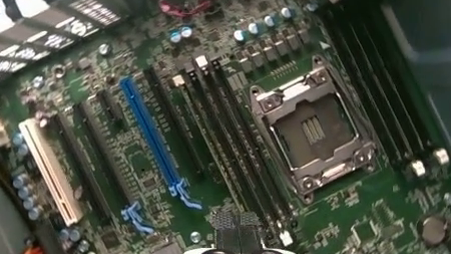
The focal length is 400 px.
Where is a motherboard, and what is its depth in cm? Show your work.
Pixel: (273, 103)
Edges: (57, 234), (408, 70)
Size in pixels = sqrt((408 - 57)**2 + (234 - 70)**2) = 387 px
Real size ~ 30.7 cm
Depth = focal length * real size / size in pixels = 400 * 30.7 / 387 = 31.7 cm
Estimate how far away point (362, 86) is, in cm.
31.3
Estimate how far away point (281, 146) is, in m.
0.308
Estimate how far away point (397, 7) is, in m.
0.301
